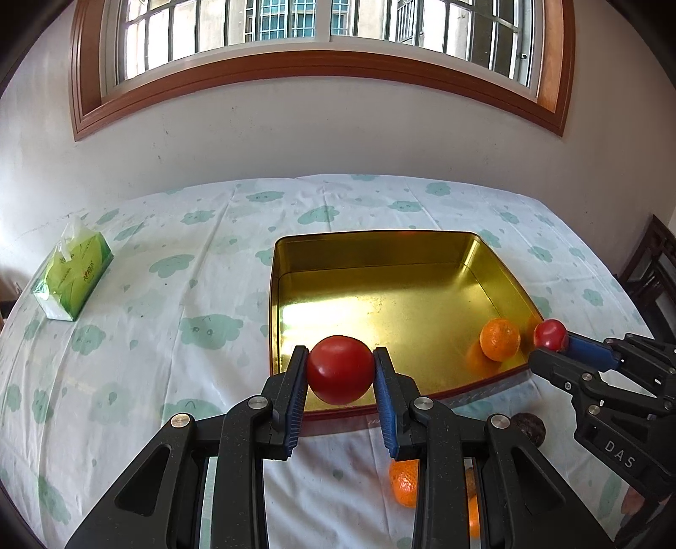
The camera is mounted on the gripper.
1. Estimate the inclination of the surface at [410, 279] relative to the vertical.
88°
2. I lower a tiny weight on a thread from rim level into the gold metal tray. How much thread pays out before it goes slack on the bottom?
0.046 meters
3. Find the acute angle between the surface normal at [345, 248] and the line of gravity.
89°
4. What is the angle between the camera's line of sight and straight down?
48°
